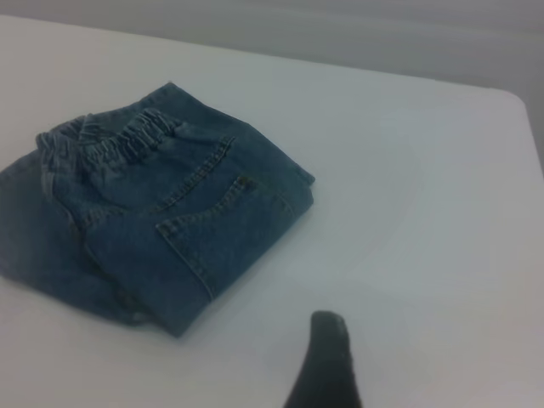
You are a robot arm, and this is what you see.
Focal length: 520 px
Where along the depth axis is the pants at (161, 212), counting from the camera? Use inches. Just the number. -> 20.0
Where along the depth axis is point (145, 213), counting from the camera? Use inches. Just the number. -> 19.4
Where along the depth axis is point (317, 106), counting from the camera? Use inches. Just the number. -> 26.9
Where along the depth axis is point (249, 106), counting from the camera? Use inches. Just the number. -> 26.6
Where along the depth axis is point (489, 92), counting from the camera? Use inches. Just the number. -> 28.6
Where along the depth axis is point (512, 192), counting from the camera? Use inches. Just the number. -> 23.6
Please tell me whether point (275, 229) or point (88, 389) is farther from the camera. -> point (275, 229)
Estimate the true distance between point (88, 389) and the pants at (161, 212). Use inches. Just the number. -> 6.8
